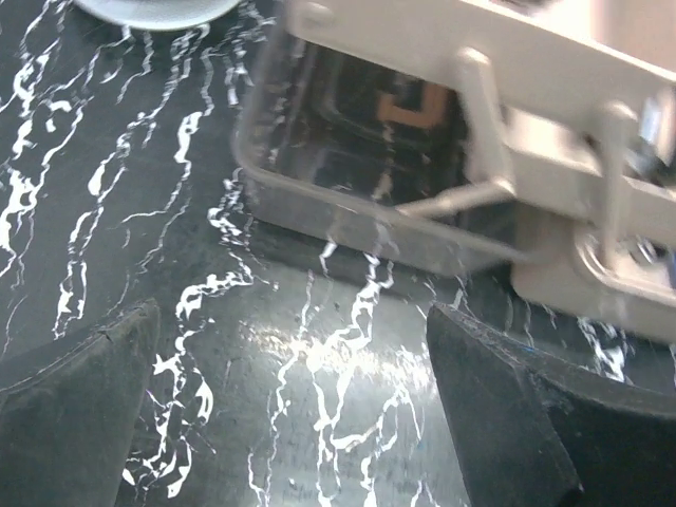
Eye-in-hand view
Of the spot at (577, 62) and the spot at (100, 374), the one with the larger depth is the spot at (577, 62).
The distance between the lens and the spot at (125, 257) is 0.34 metres.
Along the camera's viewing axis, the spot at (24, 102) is 0.36 metres out.
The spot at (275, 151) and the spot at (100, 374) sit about 0.32 metres from each other.
